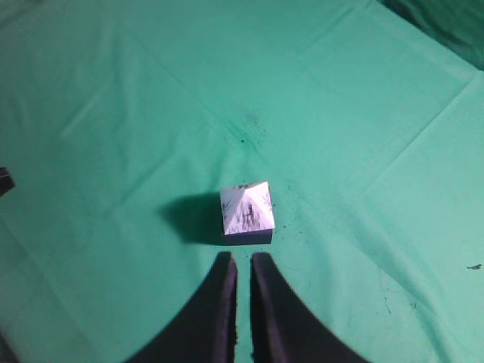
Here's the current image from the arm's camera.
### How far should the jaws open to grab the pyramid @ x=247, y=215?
5.9 cm.

